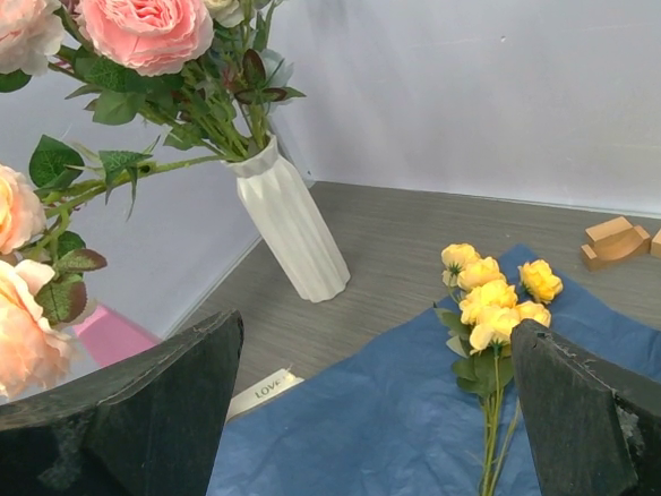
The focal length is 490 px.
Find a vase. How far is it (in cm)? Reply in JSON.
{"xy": [272, 187], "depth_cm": 58.0}
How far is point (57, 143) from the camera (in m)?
0.30
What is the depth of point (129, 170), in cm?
34.7
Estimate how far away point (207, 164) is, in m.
0.85
